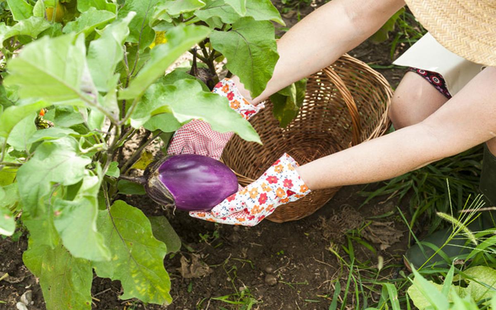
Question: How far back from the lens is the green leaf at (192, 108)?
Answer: around 3.3ft

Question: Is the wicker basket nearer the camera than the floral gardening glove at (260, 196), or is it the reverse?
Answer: the floral gardening glove

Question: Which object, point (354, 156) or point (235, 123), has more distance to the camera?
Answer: point (354, 156)

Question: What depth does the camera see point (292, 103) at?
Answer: around 4.9ft

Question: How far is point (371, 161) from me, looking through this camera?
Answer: around 4.4ft

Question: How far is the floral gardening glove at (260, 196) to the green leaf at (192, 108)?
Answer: around 1.2ft

